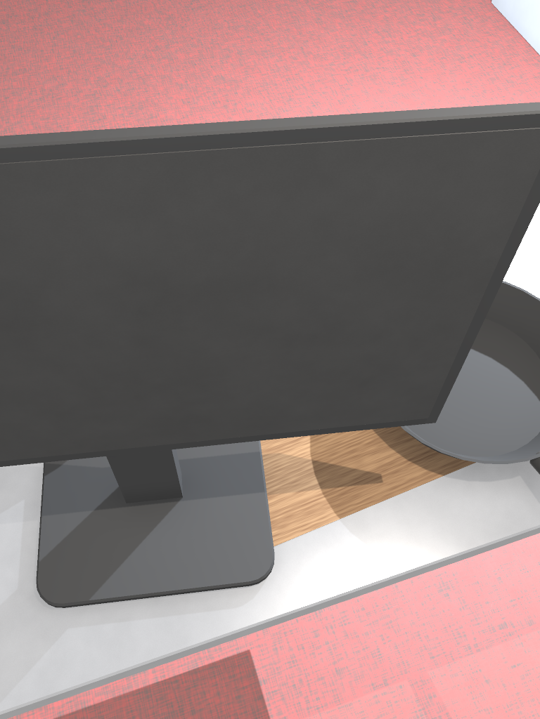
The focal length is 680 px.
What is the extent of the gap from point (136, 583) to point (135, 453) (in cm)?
13.3

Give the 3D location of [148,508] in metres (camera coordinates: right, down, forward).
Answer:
(-0.118, 0.144, 0.661)

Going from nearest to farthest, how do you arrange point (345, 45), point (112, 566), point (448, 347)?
point (448, 347)
point (112, 566)
point (345, 45)

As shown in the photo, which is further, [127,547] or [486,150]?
[127,547]

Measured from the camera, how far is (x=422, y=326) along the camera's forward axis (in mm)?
450

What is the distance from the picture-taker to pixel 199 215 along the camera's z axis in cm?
34.2

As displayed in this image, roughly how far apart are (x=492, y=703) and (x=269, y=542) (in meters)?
1.008

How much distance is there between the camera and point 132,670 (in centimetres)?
60.1

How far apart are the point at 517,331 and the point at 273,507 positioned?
1.164 ft

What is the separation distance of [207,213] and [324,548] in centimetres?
41.1

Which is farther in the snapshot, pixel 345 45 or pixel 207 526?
pixel 345 45

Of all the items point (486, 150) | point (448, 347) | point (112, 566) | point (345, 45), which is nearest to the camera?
point (486, 150)

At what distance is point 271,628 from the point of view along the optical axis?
4.757 feet

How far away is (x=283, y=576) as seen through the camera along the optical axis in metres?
0.638

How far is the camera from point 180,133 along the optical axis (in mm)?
301

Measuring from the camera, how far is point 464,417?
72.9 cm

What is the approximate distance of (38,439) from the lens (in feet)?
1.690

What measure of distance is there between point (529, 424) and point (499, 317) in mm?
137

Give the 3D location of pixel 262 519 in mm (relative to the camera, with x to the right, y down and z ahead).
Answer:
(-7, 154, 657)

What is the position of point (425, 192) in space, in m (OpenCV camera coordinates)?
(0.079, -0.085, 0.348)

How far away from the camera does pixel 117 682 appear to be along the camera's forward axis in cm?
138.8

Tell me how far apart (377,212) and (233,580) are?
15.70 inches

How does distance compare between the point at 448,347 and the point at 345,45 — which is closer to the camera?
the point at 448,347
